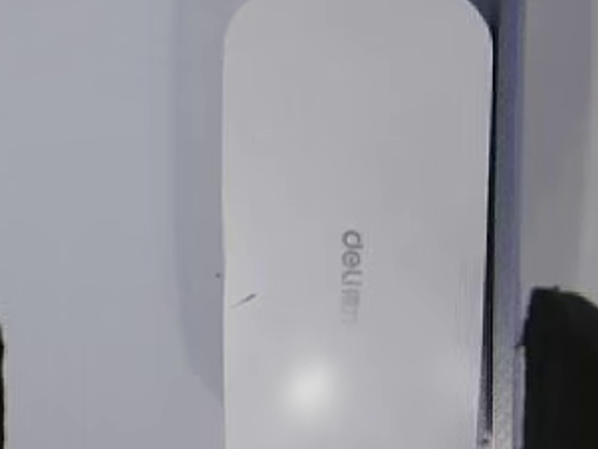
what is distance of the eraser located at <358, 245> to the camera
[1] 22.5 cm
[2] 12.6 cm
1
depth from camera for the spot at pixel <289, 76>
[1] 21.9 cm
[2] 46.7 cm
1
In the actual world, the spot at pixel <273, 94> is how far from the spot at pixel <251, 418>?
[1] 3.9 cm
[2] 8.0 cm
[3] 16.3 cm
2
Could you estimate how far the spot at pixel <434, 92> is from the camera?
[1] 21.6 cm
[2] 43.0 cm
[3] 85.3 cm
1
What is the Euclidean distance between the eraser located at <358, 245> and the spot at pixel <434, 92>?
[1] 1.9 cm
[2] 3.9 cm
2
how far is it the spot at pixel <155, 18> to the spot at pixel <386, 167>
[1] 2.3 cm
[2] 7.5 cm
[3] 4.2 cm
2
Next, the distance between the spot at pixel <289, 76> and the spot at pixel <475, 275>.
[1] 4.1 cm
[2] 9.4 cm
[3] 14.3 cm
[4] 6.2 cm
4
